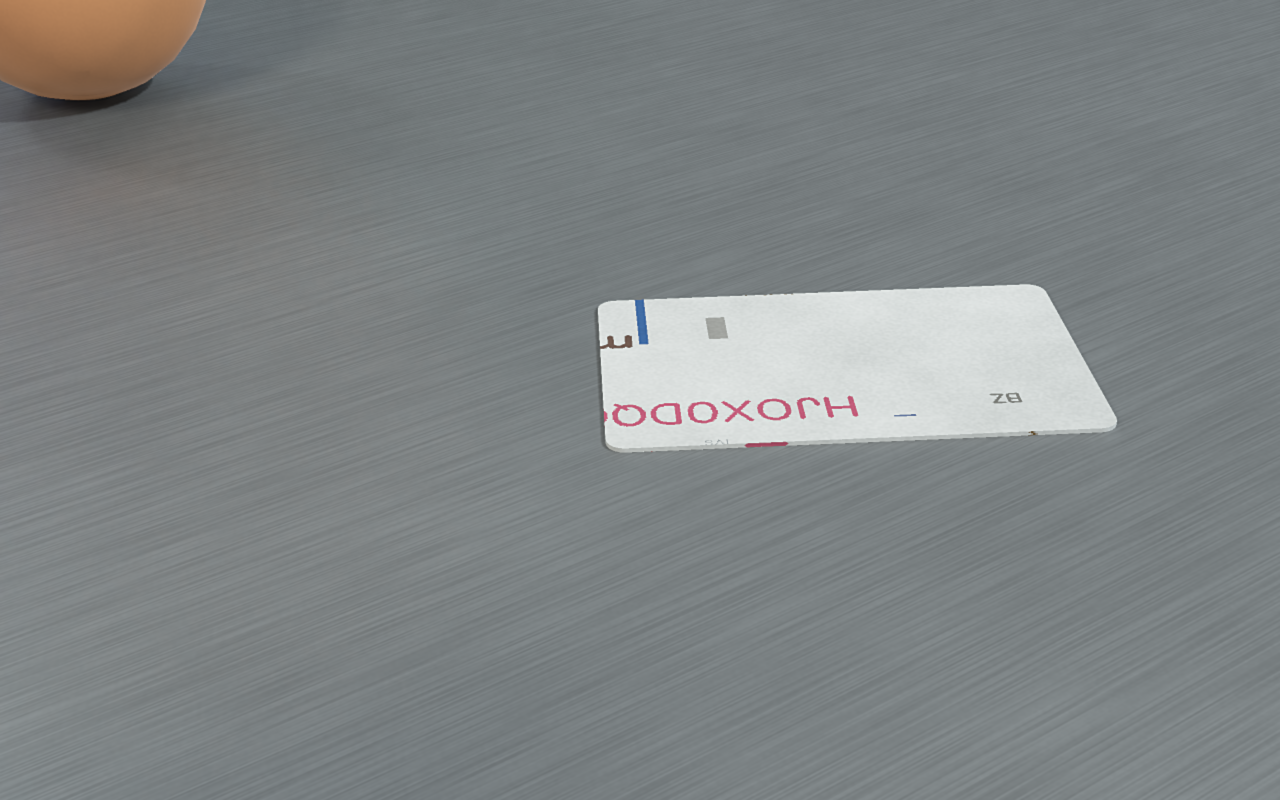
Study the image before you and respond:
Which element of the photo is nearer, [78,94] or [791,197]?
[791,197]

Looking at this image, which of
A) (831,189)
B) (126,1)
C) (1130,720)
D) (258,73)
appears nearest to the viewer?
(1130,720)

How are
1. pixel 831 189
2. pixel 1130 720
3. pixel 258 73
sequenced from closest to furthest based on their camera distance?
pixel 1130 720 < pixel 831 189 < pixel 258 73

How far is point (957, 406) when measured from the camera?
296 mm

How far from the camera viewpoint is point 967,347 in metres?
0.314

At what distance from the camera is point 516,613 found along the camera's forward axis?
0.819 feet

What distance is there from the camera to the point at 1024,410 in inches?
11.59

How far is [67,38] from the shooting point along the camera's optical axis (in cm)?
40.3

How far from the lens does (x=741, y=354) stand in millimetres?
313

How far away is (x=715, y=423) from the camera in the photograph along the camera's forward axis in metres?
0.293

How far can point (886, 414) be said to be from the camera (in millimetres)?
294

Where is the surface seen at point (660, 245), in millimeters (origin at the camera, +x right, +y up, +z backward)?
(4, 32, -356)

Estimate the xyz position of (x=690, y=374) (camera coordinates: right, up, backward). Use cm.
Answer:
(0.9, 0.5, -30.7)

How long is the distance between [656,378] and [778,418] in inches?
0.99

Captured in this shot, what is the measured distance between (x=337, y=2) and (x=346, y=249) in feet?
0.563

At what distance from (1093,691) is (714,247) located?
14.9cm

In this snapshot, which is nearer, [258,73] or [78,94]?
[78,94]

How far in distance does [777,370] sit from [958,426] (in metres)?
0.035

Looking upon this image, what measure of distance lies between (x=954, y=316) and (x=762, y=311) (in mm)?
36

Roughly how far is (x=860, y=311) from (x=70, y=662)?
0.157 metres

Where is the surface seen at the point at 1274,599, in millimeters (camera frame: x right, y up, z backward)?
(91, -29, -249)

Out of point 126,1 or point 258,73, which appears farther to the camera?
point 258,73

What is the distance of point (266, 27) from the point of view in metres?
0.486
